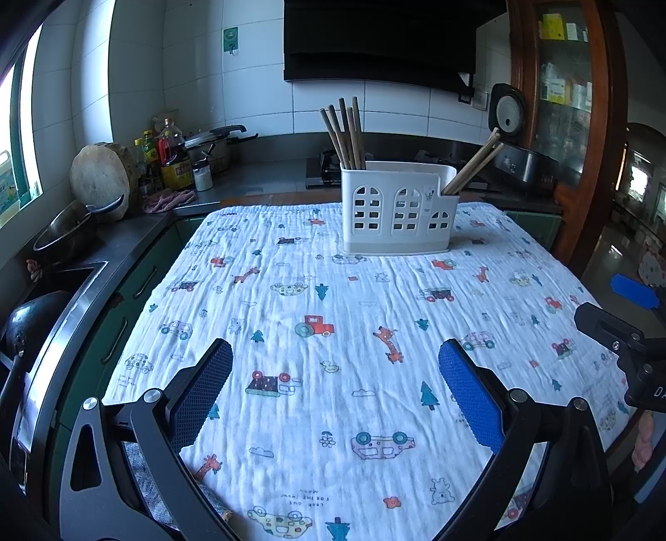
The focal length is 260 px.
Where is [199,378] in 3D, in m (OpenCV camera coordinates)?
(-0.048, 0.038, 0.075)

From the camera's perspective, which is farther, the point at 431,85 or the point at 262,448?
the point at 431,85

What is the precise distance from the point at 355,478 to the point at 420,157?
1.125 m

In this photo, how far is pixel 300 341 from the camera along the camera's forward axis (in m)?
0.278

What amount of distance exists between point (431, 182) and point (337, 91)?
91.8cm

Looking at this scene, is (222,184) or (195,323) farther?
(222,184)

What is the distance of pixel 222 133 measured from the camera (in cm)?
86.3

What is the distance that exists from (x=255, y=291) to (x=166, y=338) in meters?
0.144

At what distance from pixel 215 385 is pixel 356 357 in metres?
0.195

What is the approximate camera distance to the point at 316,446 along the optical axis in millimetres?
182

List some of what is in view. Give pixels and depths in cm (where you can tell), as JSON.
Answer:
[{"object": "pan", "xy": [67, 232]}, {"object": "white cloth", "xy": [333, 333], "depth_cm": 28.8}, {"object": "white plastic utensil holder", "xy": [397, 207], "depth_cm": 37.2}]

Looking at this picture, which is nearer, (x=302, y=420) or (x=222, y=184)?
(x=302, y=420)

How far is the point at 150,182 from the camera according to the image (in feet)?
2.294

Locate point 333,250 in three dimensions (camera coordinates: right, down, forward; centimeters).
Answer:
(-0.4, -3.2, 43.4)

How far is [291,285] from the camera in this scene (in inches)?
13.98

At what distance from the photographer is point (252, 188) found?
0.769 metres

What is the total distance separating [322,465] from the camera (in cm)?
16.7

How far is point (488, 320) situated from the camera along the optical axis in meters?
0.291
